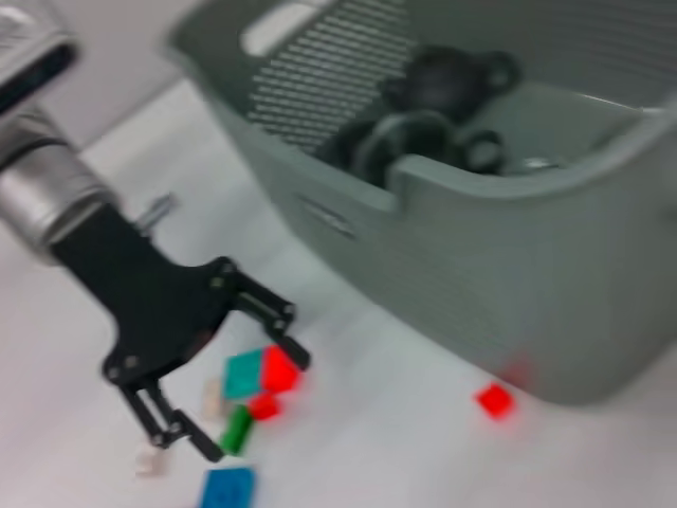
Question: Which is closest to the camera between the surface at <550, 421> and the surface at <432, 116>?
Answer: The surface at <550, 421>, by the look of it.

Question: I'm trying to figure out if the surface at <326, 182> or the surface at <317, 458> is closer to the camera. Which?
Answer: The surface at <326, 182>, by the look of it.

Question: Give me the direct distance from the surface at <381, 370> to the surface at <550, 421>.
Answer: About 11.5 centimeters.

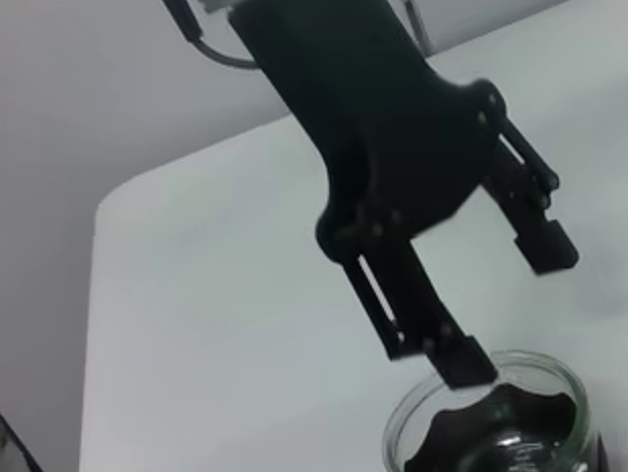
Question: Which is closest to the camera between the surface at <307, 145> and the surface at <190, 464>?
Answer: The surface at <190, 464>, by the look of it.

Question: I'm trying to figure out if the surface at <163, 178> or the surface at <580, 407> is closer to the camera. Which?
Answer: The surface at <580, 407>, by the look of it.

Question: Give me the direct distance from the surface at <190, 464> to the surface at <580, 407>.
Answer: About 19.8 centimeters.

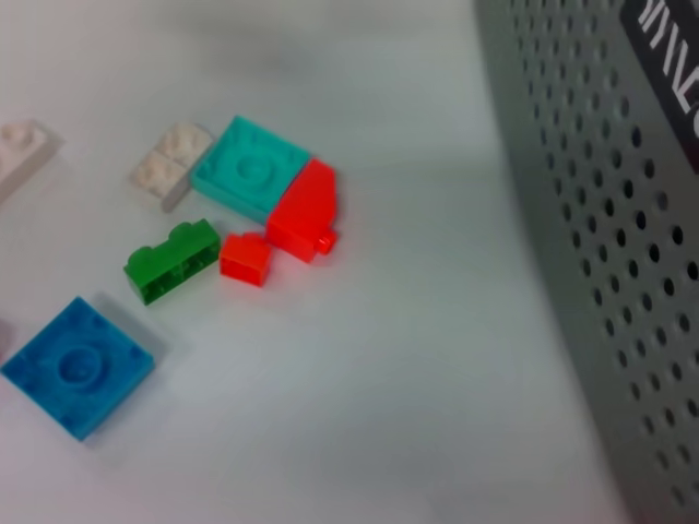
Question: Give me the direct distance from the surface at <193, 187> to the surface at <466, 468>.
Answer: About 13.6 centimeters.

